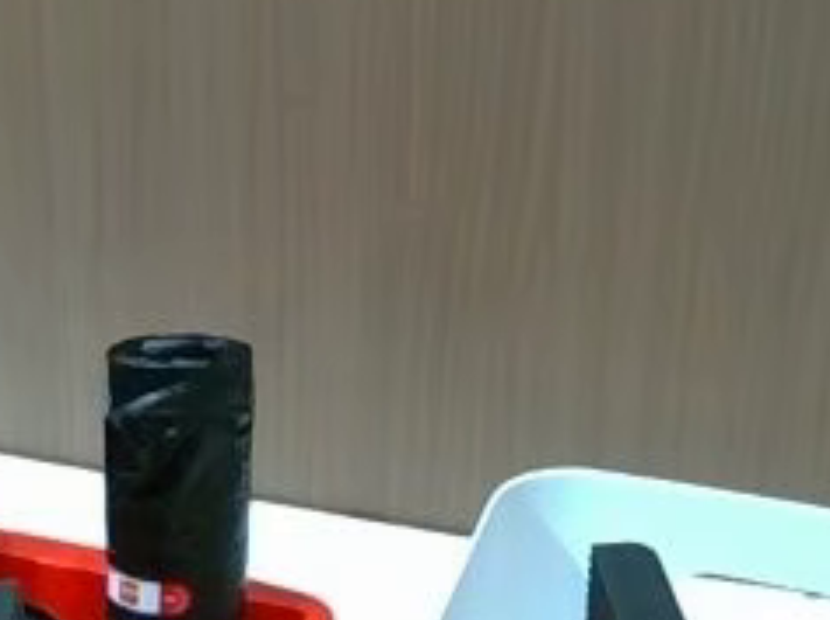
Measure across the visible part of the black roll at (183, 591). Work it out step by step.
Real size ≈ 4.1 cm
Endpoints: (110, 591), (243, 591)
Size in pixels = 243 - 110 = 133 px
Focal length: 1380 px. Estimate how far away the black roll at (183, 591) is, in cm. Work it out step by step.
Distance = focal length · real size / size in pixels = 1380 · 4.1 / 133 = 42.5 cm
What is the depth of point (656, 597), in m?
0.148
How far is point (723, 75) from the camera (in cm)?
53.3
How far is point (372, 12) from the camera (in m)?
0.570
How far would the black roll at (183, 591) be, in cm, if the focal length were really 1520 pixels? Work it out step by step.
Distance = focal length · real size / size in pixels = 1520 · 4.1 / 133 = 46.9 cm
